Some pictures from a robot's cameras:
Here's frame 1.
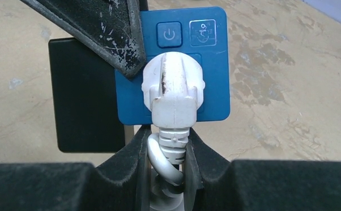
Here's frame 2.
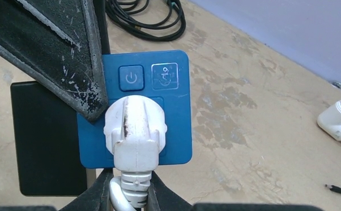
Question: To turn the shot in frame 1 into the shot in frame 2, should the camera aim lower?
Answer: no

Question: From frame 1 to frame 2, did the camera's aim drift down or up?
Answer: up

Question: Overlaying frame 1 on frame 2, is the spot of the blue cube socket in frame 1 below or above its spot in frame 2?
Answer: above

